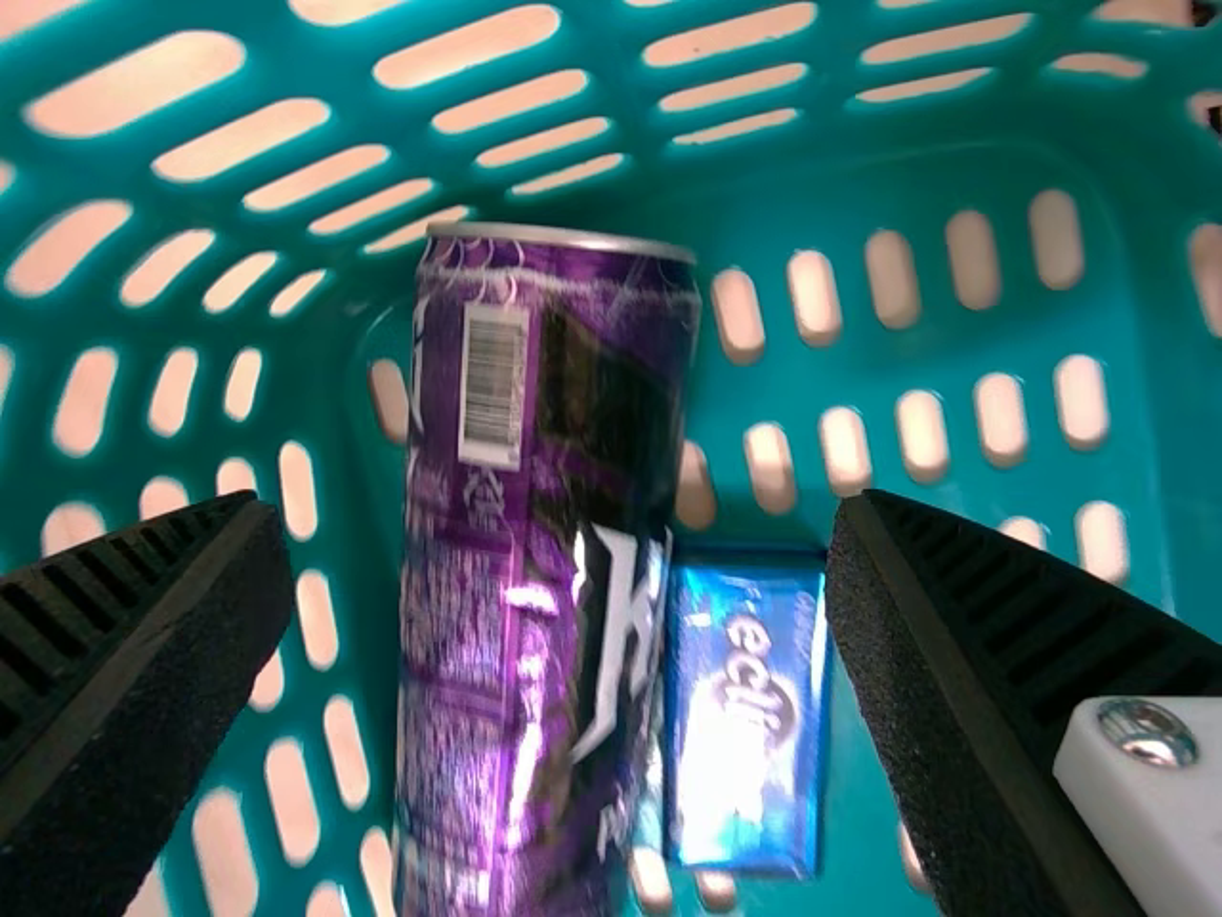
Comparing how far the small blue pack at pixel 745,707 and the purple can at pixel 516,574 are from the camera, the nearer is the purple can.
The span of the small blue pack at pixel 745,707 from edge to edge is 3.6 cm.
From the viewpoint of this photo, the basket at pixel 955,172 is 16.3 cm away.
